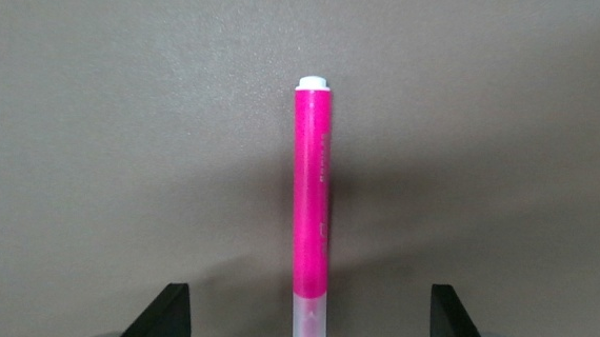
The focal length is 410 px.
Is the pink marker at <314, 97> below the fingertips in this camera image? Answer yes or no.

no

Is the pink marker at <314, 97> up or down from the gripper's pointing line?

up

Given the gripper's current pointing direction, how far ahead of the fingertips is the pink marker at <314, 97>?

13 millimetres

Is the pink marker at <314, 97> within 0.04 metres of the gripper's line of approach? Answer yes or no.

no

